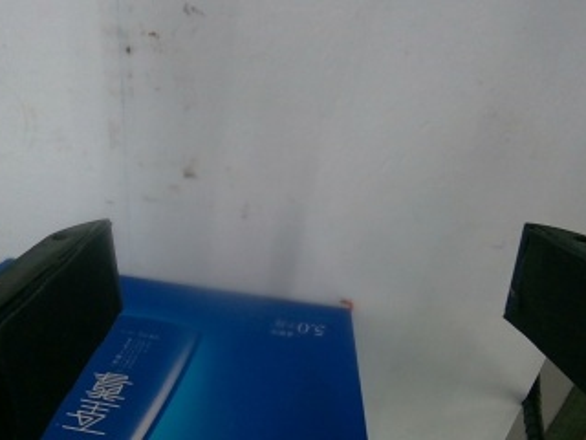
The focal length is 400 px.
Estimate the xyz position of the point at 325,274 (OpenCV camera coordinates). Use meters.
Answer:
(0.021, 0.036, 0.265)

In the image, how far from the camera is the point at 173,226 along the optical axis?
0.841 ft

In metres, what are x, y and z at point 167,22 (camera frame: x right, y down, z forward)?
(-0.068, -0.106, 0.210)

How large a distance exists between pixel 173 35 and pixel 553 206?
240 millimetres

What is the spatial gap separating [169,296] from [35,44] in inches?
6.58

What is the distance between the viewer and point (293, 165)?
23.7cm

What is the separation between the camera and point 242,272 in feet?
0.876

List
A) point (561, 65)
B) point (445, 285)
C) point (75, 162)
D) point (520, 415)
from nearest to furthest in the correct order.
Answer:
point (561, 65)
point (75, 162)
point (445, 285)
point (520, 415)

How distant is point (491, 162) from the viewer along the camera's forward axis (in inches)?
9.16

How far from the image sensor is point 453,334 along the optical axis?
0.919 ft

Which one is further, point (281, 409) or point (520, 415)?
point (520, 415)

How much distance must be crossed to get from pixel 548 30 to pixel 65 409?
29.4 cm

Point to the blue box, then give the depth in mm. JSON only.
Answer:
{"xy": [251, 367], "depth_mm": 212}

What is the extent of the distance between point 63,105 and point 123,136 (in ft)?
0.128

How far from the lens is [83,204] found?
0.253m

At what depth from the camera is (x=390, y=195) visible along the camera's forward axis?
0.242m

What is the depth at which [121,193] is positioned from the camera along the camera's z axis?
0.249 metres

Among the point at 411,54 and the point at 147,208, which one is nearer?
the point at 411,54
